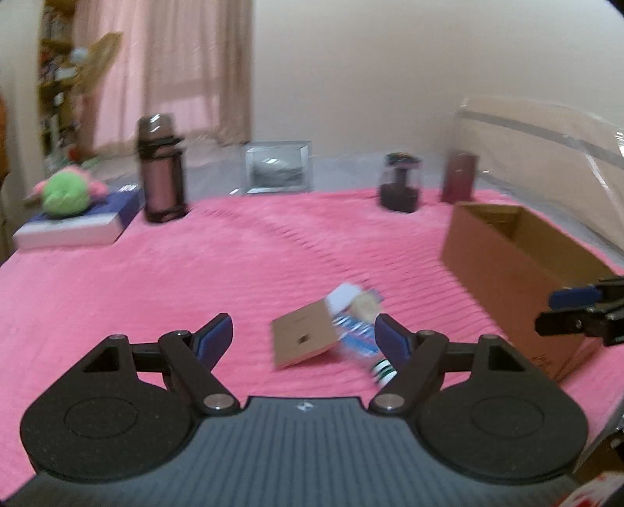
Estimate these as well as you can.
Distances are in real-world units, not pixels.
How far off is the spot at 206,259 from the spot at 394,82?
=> Measured point to point, the spot at 394,82 and the spot at 206,259 are 1.435 metres apart.
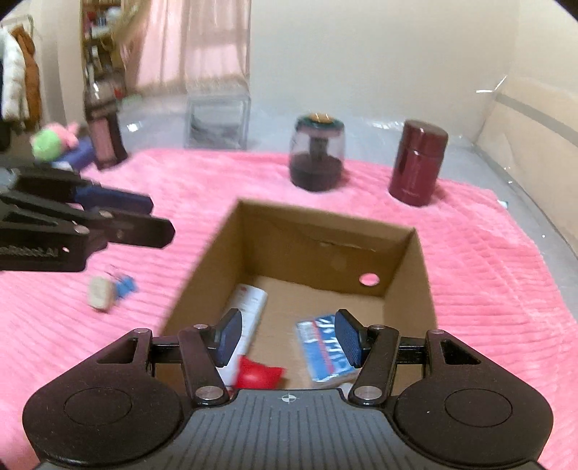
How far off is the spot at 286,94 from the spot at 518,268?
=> Measured point to point, the spot at 518,268 and the spot at 286,94 are 1.203 metres apart.
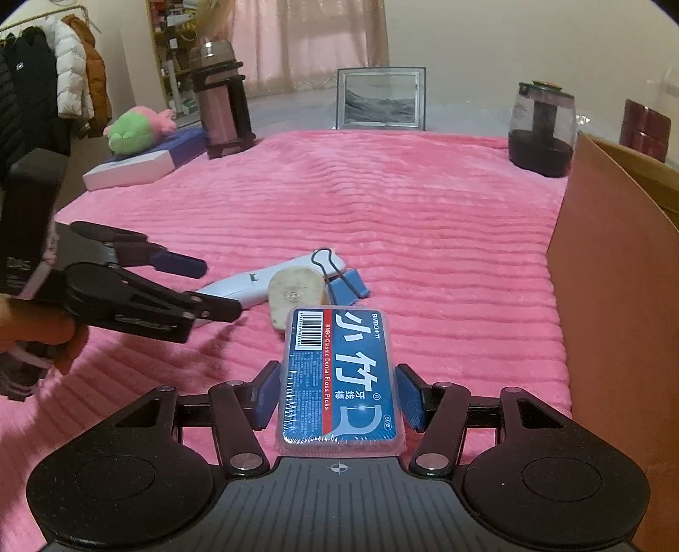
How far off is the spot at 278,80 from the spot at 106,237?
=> Measured point to point, the spot at 106,237 and the spot at 278,80 are 2.139 metres apart.
